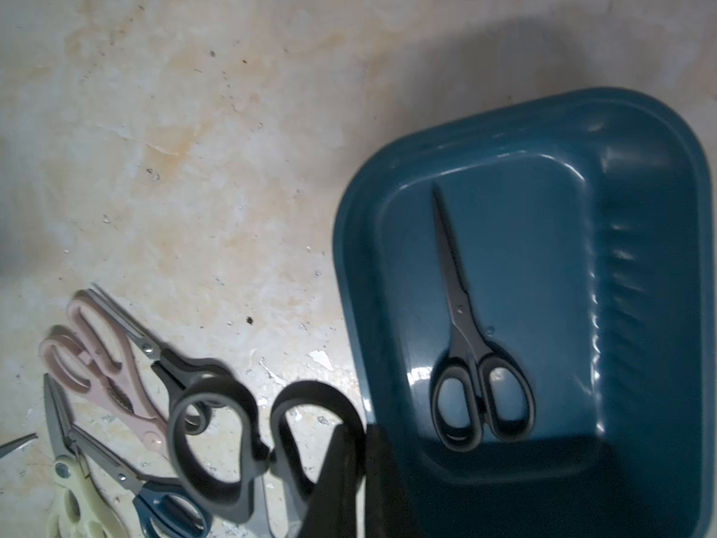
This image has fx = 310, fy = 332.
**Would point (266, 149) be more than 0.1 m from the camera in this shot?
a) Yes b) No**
a

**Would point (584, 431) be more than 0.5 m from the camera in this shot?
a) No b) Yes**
a

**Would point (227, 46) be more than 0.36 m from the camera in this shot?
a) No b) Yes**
a

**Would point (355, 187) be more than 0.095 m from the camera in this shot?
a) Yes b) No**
a

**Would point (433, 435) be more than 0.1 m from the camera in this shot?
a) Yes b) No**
a

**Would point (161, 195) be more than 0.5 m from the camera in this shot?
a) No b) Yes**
a

